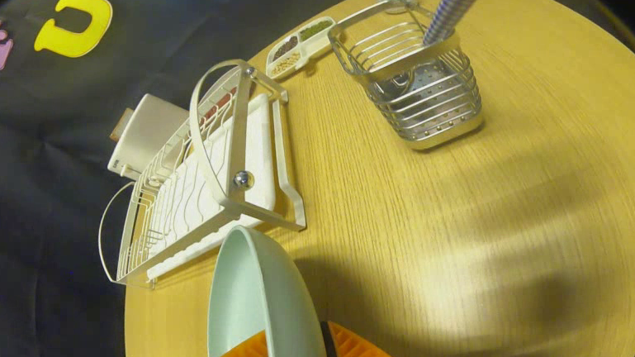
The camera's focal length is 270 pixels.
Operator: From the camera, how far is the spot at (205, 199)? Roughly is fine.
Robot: Around 377 millimetres
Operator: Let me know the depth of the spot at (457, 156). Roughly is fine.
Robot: Around 186 millimetres
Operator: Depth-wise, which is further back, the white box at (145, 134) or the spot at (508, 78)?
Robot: The white box at (145, 134)
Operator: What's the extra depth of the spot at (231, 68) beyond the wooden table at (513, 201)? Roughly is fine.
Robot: Around 566 millimetres
